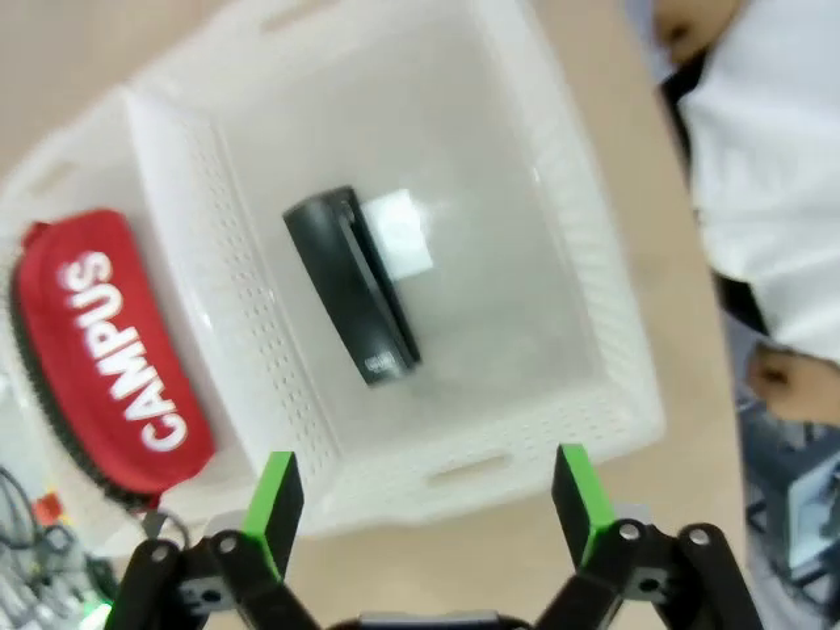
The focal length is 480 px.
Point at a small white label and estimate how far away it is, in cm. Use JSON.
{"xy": [400, 231], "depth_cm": 28.9}
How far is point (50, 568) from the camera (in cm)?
55.6
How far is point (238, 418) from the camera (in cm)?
24.3
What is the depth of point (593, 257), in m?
0.23
